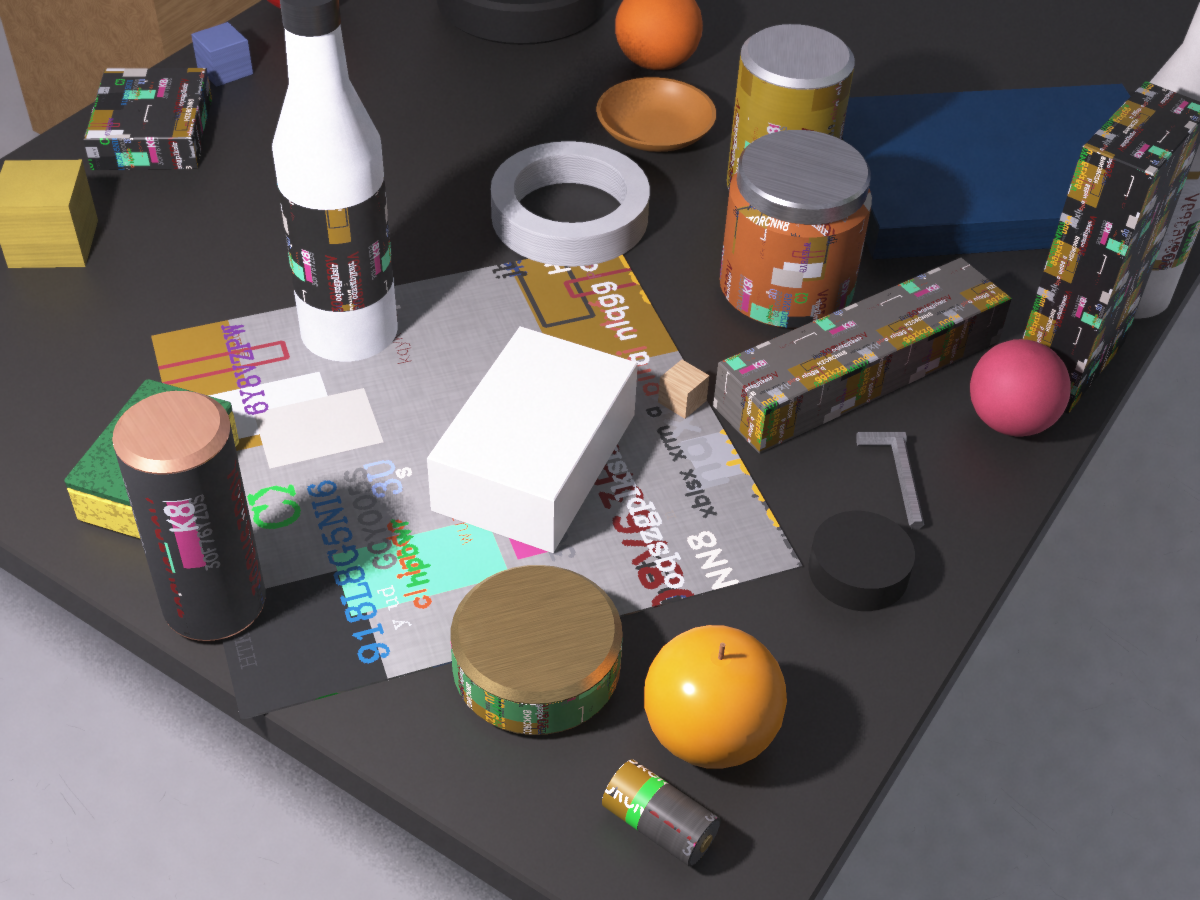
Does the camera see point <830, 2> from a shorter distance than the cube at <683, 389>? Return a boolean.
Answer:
False
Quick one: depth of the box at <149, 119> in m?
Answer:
1.048 meters
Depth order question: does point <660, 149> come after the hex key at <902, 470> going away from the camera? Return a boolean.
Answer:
True
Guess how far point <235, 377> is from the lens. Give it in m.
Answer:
0.909 meters
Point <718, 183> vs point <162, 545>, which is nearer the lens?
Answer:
Point <162, 545>
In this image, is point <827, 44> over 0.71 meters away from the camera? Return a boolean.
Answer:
True
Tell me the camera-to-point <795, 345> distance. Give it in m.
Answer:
0.890 meters
